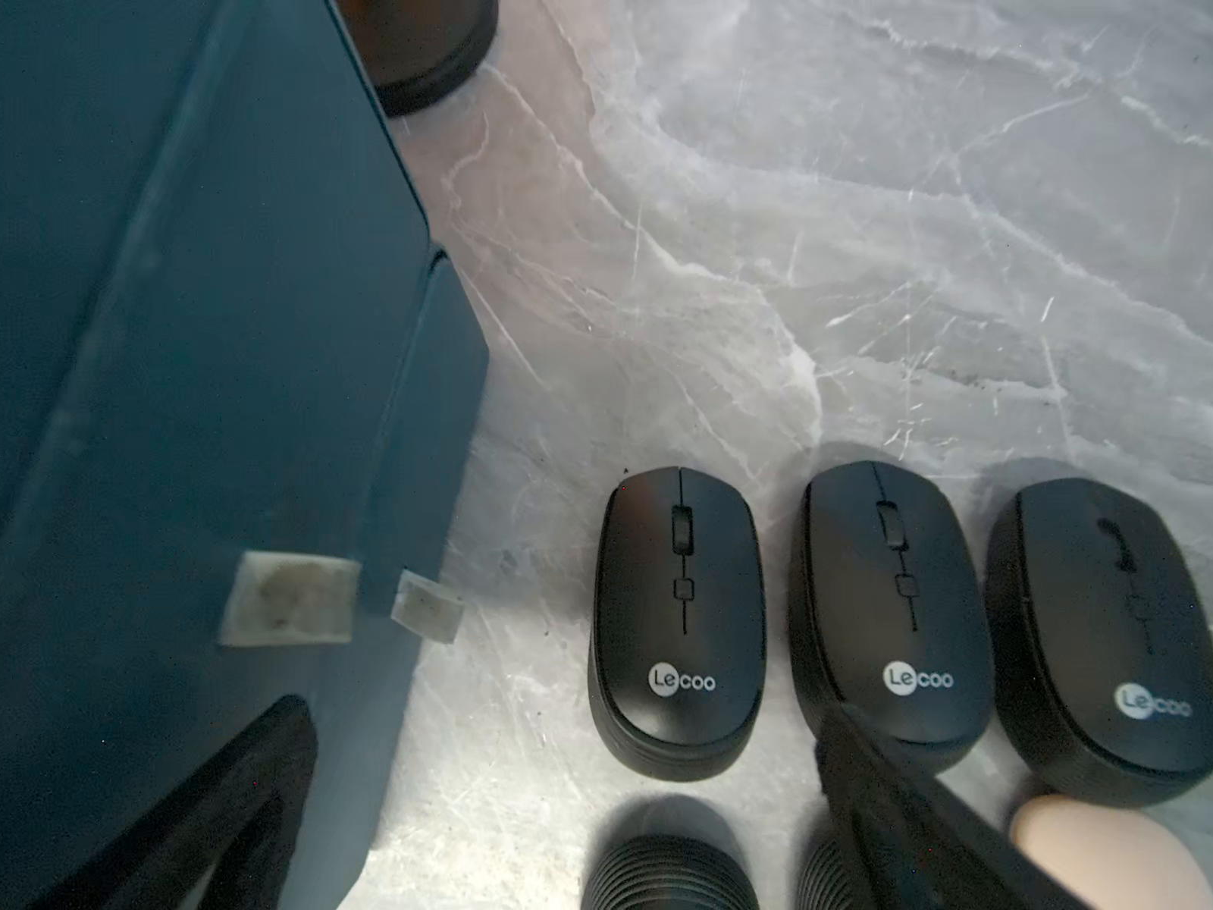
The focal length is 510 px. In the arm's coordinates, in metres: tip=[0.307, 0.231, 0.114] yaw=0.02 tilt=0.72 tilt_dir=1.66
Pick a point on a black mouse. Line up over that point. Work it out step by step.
Black mouse: at (674, 668)
Going straight down, the gripper lands at: (588, 668)
Gap right in the image ≈ 0.028 m
Gap up in the image ≈ 0.001 m
Image right, in the arm's axes = (cos(yaw), sin(yaw)) = (cos(0.02), sin(0.02)) = (1.000, 0.020)
Image up, in the arm's axes = (-sin(yaw), cos(yaw)) = (-0.020, 1.000)
Move = gap right × image right + gap up × image up = 0.028 × (1.000, 0.020) + 0.001 × (-0.020, 1.000) = (0.028, 0.002) m
Target = tip + move = (0.307, 0.231) + (0.028, 0.002) = (0.335, 0.233) m
Length of the move = √(0.028² + 0.002²) = 0.028 m
Lined up to begin with (within 0.02 m)? 0.028 ≥ 0.02, so no
